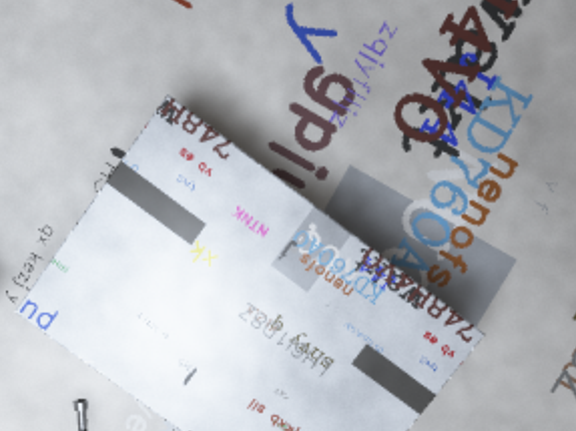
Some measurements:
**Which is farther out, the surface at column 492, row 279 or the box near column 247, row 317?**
Of the surface at column 492, row 279 and the box near column 247, row 317, the more remote from the camera is the surface at column 492, row 279.

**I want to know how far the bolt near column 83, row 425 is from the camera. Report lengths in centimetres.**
From the viewpoint of this photo, the bolt near column 83, row 425 is 36.8 cm away.

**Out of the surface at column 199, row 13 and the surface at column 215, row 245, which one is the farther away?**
Between the surface at column 199, row 13 and the surface at column 215, row 245, the one lying at greater depth is the surface at column 199, row 13.

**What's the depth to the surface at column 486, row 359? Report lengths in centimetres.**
The depth of the surface at column 486, row 359 is 38.4 cm.

